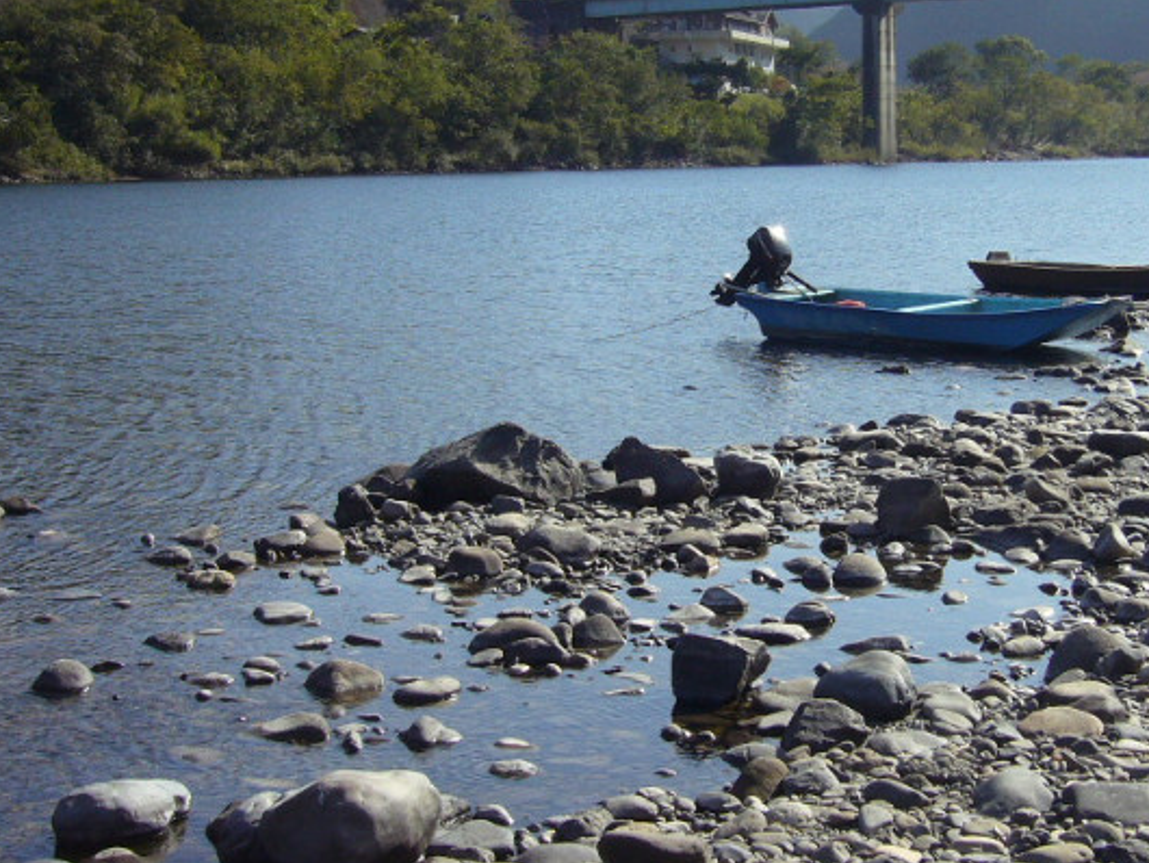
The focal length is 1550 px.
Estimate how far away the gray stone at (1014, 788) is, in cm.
674.2
